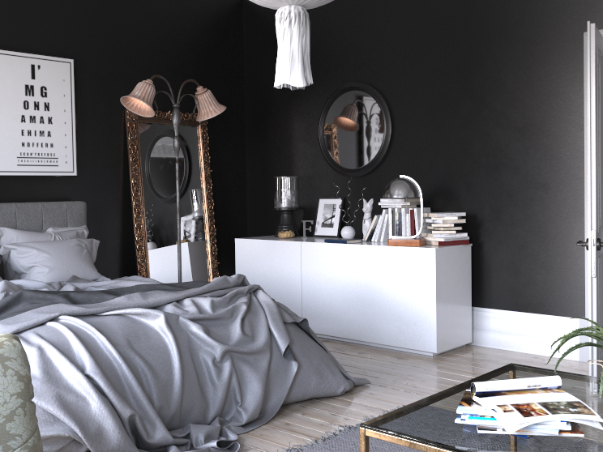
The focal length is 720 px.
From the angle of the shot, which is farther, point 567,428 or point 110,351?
point 110,351

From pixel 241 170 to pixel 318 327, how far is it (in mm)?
2309

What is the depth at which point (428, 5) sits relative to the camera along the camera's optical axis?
251 inches

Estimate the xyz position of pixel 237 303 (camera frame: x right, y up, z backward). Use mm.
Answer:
(-403, -485, -4526)

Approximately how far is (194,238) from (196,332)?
10.9 ft

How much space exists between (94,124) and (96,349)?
3470mm

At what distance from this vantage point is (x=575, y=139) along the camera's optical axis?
18.1 ft

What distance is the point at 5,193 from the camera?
615 centimetres

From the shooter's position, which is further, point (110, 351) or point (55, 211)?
point (55, 211)

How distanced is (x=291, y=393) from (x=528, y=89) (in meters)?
3.13

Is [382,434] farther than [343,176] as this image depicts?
No

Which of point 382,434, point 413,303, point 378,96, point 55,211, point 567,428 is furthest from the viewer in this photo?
point 378,96

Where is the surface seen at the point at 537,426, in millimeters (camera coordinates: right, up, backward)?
(733, -622, -2225)

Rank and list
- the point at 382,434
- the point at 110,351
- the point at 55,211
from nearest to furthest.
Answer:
the point at 382,434 < the point at 110,351 < the point at 55,211

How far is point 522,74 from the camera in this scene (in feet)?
19.0

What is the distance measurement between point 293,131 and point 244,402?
12.9 ft

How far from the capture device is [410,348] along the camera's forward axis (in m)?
5.90

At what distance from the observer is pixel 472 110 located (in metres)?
6.12

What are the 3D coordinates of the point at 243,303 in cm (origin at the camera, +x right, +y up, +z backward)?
(-36, -49, -455)

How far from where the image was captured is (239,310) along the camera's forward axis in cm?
451

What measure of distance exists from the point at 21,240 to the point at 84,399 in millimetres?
2769

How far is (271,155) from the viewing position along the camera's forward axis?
25.7 feet

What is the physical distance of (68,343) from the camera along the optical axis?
3.74m
